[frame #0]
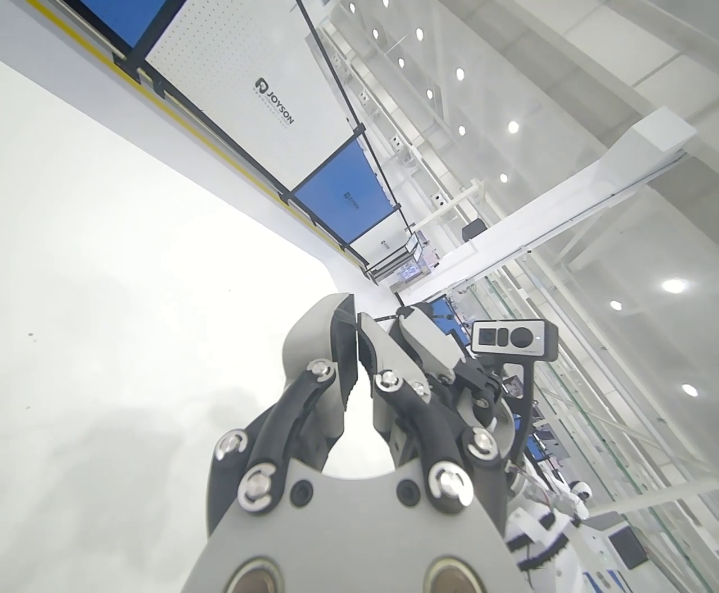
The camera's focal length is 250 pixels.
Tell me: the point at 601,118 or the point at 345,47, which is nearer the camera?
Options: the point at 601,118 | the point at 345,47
the point at 601,118

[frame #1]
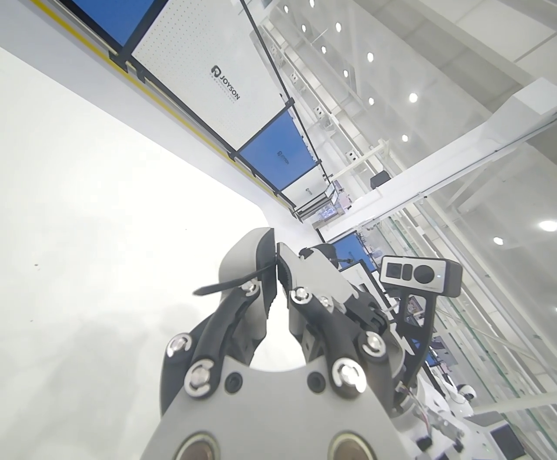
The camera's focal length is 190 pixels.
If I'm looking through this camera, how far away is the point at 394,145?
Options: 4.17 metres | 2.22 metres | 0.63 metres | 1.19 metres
4.17 metres

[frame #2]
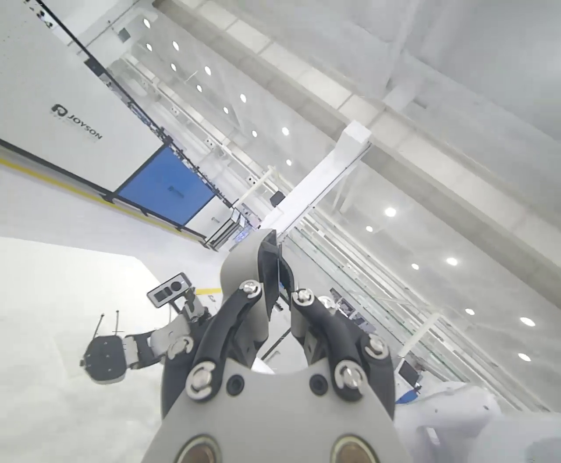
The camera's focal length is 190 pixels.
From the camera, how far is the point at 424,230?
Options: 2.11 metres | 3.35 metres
3.35 metres

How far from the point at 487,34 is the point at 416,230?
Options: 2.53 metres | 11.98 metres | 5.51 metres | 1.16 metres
2.53 metres

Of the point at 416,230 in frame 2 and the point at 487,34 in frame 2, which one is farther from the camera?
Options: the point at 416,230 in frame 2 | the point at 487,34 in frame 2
the point at 416,230 in frame 2

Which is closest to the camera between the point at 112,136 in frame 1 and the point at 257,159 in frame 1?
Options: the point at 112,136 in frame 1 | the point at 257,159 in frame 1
the point at 112,136 in frame 1

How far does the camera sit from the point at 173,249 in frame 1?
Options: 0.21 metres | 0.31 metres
0.31 metres

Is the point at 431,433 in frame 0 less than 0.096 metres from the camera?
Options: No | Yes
Yes

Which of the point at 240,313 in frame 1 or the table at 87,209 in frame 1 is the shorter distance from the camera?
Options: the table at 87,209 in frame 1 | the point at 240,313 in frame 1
the point at 240,313 in frame 1

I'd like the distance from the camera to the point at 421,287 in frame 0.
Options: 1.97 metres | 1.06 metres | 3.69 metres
3.69 metres

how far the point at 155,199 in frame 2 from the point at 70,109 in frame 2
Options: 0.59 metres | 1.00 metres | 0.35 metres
1.00 metres

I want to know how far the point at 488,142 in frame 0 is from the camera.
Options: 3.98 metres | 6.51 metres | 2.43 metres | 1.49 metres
3.98 metres

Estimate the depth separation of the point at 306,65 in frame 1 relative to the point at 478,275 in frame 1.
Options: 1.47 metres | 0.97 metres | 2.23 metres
0.97 metres

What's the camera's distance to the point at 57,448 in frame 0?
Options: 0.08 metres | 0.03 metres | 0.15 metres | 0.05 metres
0.15 metres

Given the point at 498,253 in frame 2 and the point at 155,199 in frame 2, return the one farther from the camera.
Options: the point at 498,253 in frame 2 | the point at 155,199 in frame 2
the point at 498,253 in frame 2

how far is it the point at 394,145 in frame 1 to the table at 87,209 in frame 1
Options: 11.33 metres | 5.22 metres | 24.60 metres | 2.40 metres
5.22 metres

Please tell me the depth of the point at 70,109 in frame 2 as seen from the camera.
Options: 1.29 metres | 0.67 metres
1.29 metres

